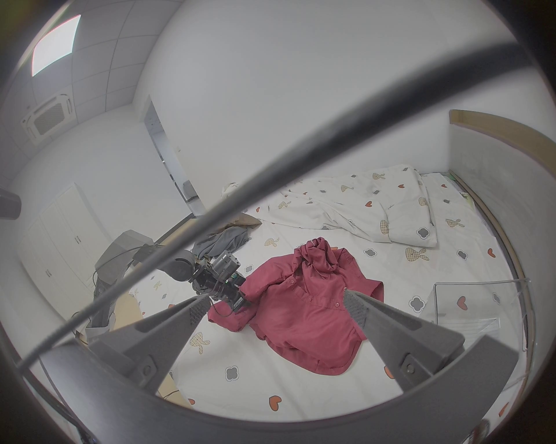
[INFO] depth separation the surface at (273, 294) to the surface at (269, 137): 29 in.
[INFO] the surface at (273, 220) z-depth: 37 in.
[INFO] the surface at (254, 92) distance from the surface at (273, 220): 41 in.
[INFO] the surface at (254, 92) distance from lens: 38 in.
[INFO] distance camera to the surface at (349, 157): 36 in.
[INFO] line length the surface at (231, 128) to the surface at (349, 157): 43 in.
